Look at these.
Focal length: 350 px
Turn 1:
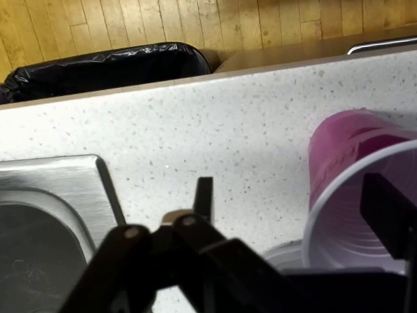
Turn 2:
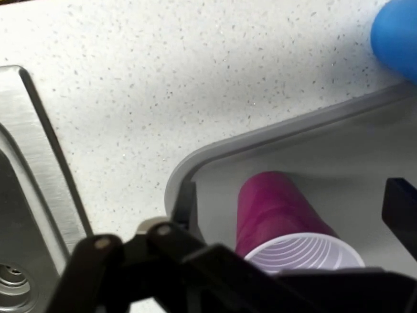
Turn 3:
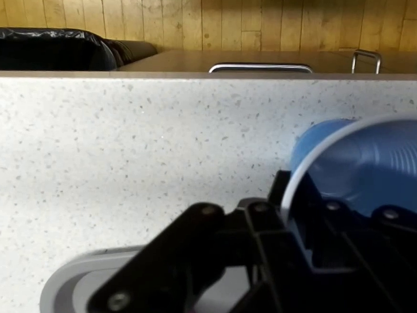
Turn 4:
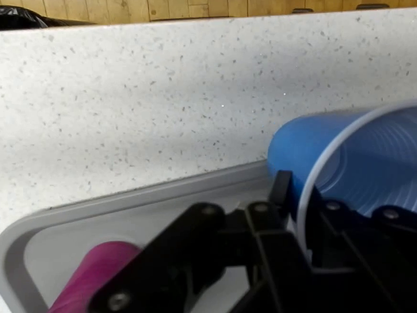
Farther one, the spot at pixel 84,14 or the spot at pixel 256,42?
spot at pixel 84,14
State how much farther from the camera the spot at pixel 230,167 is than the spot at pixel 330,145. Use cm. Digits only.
15.9
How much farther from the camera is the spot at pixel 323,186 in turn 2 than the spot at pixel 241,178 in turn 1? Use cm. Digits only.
6.5
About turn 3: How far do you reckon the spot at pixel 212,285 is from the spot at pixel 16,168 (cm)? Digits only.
20.7
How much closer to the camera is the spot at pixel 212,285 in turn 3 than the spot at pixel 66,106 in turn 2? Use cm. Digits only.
17.7
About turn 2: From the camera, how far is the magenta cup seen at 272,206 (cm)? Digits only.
25.6
